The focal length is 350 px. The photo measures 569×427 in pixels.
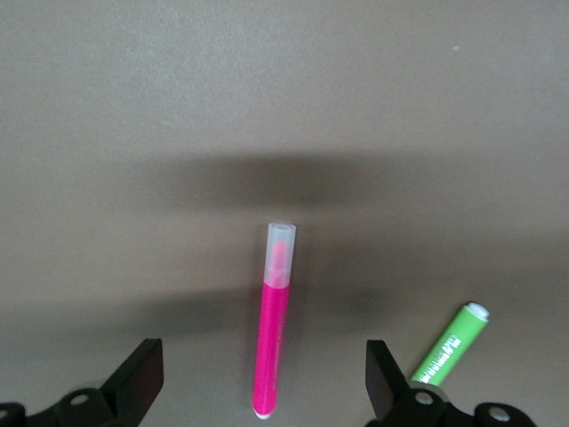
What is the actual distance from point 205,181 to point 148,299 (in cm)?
8.1

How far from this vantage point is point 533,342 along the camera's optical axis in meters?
0.241

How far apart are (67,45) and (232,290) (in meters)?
0.153

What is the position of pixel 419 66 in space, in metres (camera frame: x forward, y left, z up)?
(0.182, -0.070, 0.080)

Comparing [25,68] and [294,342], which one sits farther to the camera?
[294,342]

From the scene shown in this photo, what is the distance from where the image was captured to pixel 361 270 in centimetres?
21.3

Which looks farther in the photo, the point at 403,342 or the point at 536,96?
the point at 403,342

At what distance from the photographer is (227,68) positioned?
17.4 cm

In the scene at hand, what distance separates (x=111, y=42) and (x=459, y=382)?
303mm

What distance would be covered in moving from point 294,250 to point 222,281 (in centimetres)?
4.7

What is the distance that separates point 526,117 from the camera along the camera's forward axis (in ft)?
0.640

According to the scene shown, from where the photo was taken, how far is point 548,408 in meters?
0.259

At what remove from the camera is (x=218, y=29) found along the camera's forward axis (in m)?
0.168

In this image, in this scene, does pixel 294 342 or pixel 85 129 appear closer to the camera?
pixel 85 129

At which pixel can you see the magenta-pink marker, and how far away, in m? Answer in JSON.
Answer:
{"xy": [273, 330], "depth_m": 0.209}

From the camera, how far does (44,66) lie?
0.544 feet

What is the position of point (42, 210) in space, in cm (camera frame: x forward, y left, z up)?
(18.5, 13.3, 0.4)

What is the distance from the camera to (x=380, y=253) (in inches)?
8.30
